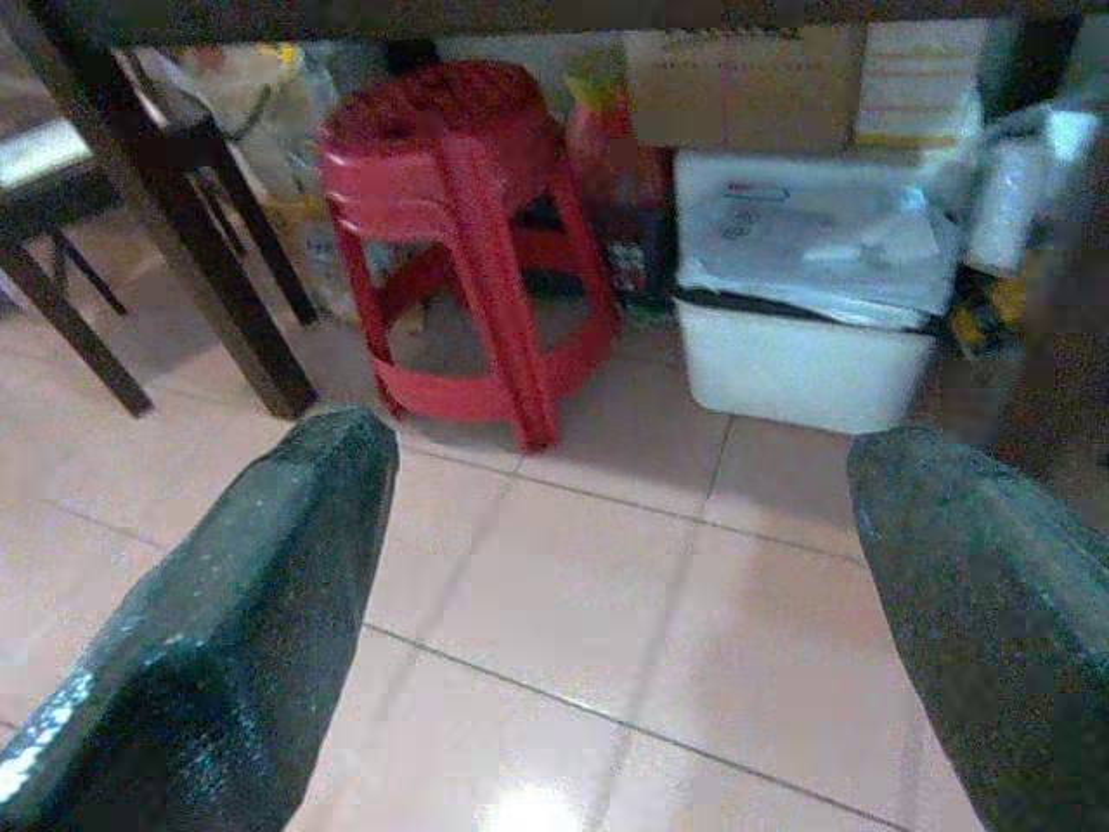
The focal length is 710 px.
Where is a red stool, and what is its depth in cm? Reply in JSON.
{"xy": [437, 155], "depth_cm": 79.8}
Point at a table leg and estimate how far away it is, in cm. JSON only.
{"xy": [18, 264], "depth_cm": 106.8}
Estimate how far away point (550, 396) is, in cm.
101.3
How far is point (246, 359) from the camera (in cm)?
111.2
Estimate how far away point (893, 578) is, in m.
0.090
